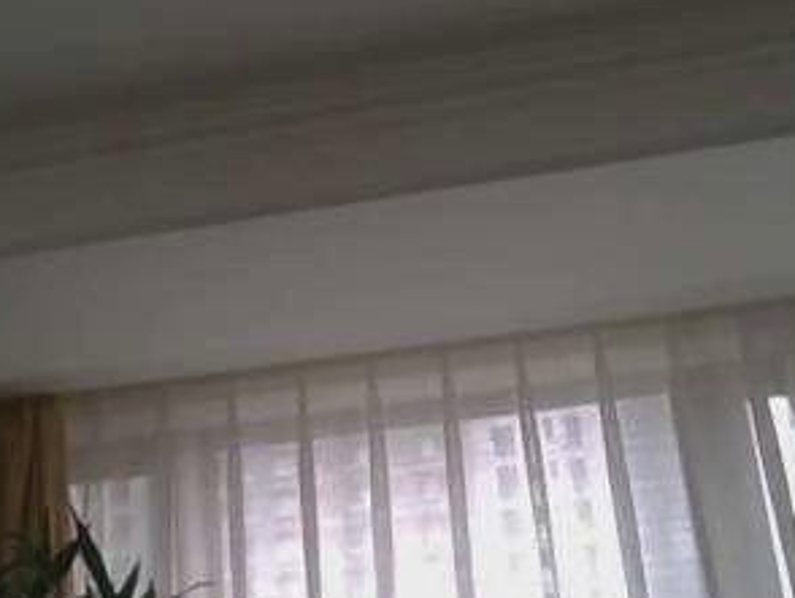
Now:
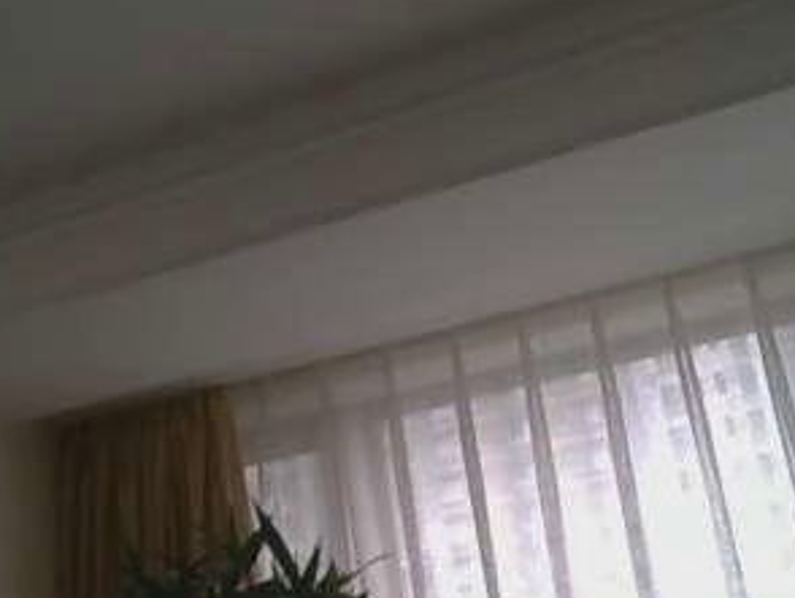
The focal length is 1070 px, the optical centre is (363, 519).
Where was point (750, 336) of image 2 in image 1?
[593, 408]
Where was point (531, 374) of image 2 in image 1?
[376, 421]
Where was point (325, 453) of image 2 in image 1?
[157, 477]
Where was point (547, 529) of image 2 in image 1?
[379, 583]
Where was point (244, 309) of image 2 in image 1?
[87, 312]
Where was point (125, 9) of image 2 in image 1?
out of view
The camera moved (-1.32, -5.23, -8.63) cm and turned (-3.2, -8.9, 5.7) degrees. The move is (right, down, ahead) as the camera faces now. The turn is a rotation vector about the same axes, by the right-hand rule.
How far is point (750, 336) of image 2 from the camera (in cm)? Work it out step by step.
Match in image 1: (593, 408)
Lens distortion: small
Without the rotation = (593, 408) rotated by (3.2, 8.9, -5.7) degrees = (761, 308)
Disparity in y = 308 − 336 = -28 px
Pixels from centre = 308 − 519 = -211 px
Depth = (focal length × move down − pixels from centre × move ahead) ÷ disparity = (1070 × (-5.23) − (-211) × (-8.63)) ÷ (-28) = (-5596.1 − 1820.93) ÷ (-28) = -7417.03 ÷ (-28) = 264.9 cm
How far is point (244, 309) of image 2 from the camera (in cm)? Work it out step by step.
Match in image 1: (87, 312)
Lens distortion: small
Without the rotation = (87, 312) rotated by (3.2, 8.9, -5.7) degrees = (235, 276)
Disparity in y = 276 − 309 = -33 px
Pixels from centre = 276 − 519 = -243 px
Depth = (focal length × move down − pixels from centre × move ahead) ÷ disparity = (1070 × (-5.23) − (-243) × (-8.63)) ÷ (-33) = (-5596.1 − 2097.09) ÷ (-33) = -7693.19 ÷ (-33) = 233.1 cm
